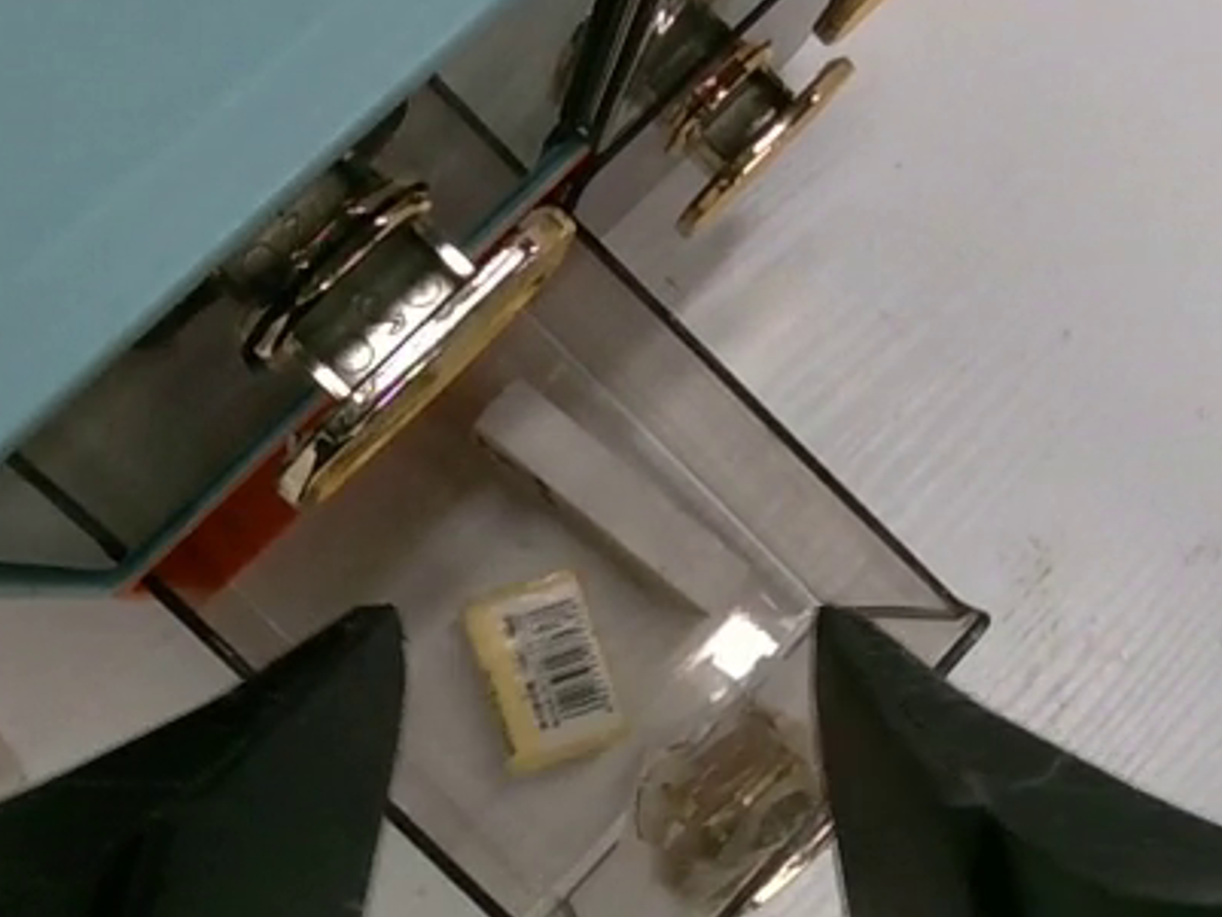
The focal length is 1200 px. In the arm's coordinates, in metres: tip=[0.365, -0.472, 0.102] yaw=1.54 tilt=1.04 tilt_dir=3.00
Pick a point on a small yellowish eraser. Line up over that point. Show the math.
Small yellowish eraser: at (531, 635)
Going straight down, the gripper lands at: (540, 645)
Error right in the picture ≈ -0.002 m
Error up in the picture ≈ 0.002 m
Picture right, in the arm's axes = (cos(yaw), sin(yaw)) = (cos(1.54), sin(1.54)) = (0.031, 1.000)
Picture up, in the arm's axes = (-sin(yaw), cos(yaw)) = (-1.000, 0.031)
Move = error right * picture right + error up * picture up = -0.002 * (0.031, 1.000) + 0.002 * (-1.000, 0.031) = (-0.002, -0.002) m
New position = tip + move = (0.365, -0.472) + (-0.002, -0.002) = (0.363, -0.474) m
Length of the move = sqrt((-0.002)^2 + (-0.002)^2) = 0.003 m
Lined up before moving (within 0.02 m)? 0.003 < 0.02, so yes
